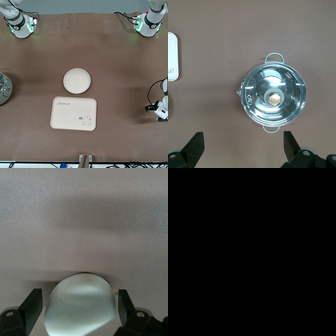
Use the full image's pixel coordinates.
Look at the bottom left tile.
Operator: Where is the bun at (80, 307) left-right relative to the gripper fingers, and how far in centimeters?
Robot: Right 0.3 centimeters.
